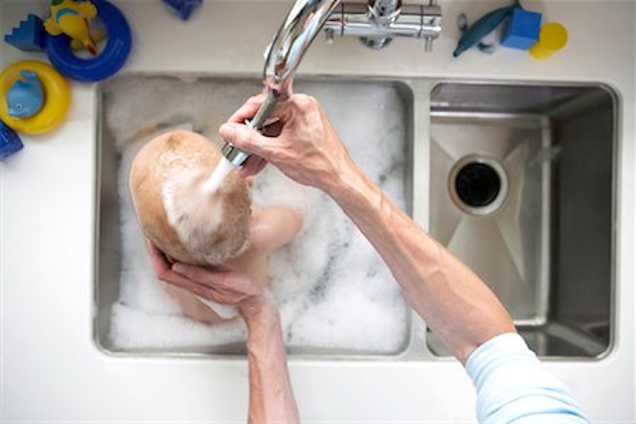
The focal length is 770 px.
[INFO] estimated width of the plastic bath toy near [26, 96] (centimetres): 6.3
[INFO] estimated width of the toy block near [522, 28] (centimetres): 5.7
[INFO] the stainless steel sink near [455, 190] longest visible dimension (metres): 0.856
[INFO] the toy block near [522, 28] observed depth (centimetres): 104.6
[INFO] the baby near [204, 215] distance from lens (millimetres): 942
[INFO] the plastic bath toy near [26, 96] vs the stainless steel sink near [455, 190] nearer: plastic bath toy
